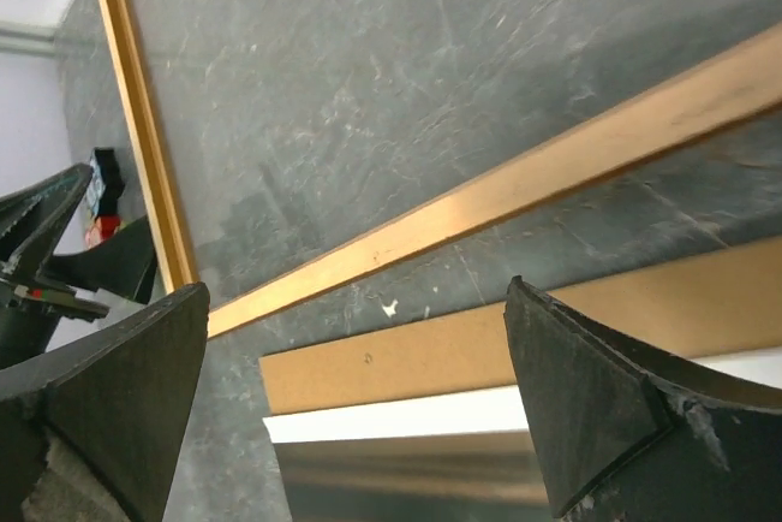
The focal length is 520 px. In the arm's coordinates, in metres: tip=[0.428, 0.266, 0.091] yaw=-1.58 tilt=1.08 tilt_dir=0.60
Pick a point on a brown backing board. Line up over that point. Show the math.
Brown backing board: pixel (772, 292)
Going straight down, the gripper lands at: (500, 267)
Error right in the image ≈ 0.085 m
Error up in the image ≈ 0.003 m
Image right, in the arm's axes = (cos(yaw), sin(yaw)) = (cos(-1.58), sin(-1.58)) = (-0.009, -1.000)
Image up, in the arm's axes = (-sin(yaw), cos(yaw)) = (1.000, -0.009)
Move = error right × image right + error up × image up = 0.085 × (-0.009, -1.000) + 0.003 × (1.000, -0.009) = (0.002, -0.085) m
Target = tip + move = (0.428, 0.266) + (0.002, -0.085) = (0.430, 0.181) m
Length of the move = √(0.002² + (-0.085)²) = 0.085 m
Lined up before moving (within 0.02 m)? 0.085 ≥ 0.02, so no
